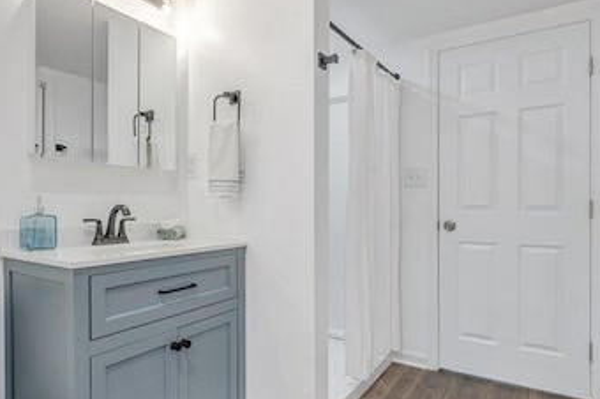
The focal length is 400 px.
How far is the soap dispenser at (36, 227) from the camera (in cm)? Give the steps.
Edges: (38, 196), (38, 251)
Physical span ≈ 19.7 cm
Span in pixels = 251 - 196 = 55 px
Distance from the camera = focal length · physical span / span in pixels = 400 · 19.7 / 55 = 143.3 cm
